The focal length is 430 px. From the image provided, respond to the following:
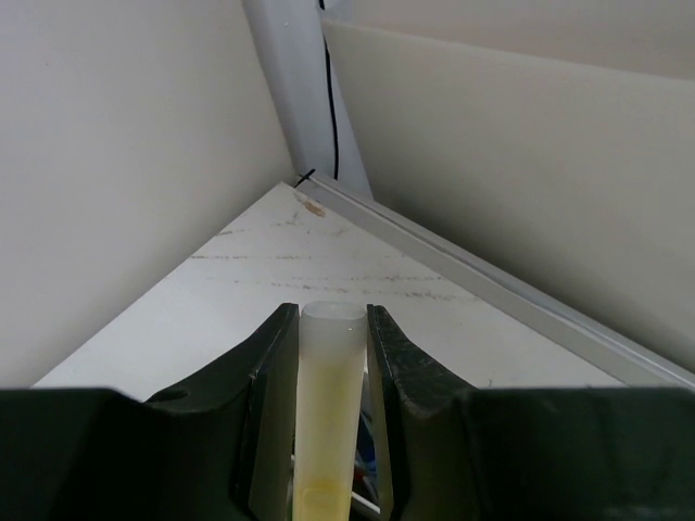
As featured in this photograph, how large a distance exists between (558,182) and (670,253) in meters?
0.09

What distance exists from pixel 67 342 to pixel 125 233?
11.0 cm

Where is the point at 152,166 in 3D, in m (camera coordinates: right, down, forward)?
(-0.171, -0.087, 0.365)

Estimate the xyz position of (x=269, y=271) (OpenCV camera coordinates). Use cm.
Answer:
(-7.6, 0.5, 40.0)

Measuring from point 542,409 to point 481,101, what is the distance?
0.33m

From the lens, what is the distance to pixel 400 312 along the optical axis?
367 mm

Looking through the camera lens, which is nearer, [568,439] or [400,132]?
[568,439]

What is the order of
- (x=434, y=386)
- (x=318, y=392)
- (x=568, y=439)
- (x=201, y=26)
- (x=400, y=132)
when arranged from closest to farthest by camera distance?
(x=568, y=439) → (x=434, y=386) → (x=318, y=392) → (x=201, y=26) → (x=400, y=132)

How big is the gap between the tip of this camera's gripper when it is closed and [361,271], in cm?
24.5

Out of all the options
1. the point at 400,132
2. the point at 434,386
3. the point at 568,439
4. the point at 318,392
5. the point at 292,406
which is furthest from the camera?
the point at 400,132

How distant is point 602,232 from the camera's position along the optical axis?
12.67 inches

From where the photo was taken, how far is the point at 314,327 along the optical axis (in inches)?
5.79

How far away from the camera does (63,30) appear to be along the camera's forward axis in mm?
272

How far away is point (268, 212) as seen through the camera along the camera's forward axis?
44.5cm

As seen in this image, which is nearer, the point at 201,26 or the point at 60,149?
the point at 60,149

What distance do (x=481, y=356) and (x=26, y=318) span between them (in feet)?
1.21

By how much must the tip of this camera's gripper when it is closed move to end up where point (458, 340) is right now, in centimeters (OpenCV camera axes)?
(9.5, 4.4, 19.9)

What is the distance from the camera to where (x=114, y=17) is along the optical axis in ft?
0.95

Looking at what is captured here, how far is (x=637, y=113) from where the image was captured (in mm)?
246

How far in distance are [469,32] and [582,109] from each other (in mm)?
97

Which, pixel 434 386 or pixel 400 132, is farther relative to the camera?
pixel 400 132

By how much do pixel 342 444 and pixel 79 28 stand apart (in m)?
0.31

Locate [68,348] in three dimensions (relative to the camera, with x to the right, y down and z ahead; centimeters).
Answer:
(-25.0, 7.3, 37.4)

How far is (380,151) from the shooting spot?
48.4cm

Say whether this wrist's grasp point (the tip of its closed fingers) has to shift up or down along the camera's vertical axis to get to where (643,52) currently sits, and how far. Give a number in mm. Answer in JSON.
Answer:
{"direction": "up", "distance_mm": 135}

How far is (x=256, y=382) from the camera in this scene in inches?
3.18

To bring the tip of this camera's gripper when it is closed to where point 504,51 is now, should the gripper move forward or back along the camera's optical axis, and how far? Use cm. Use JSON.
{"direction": "forward", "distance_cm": 13.5}
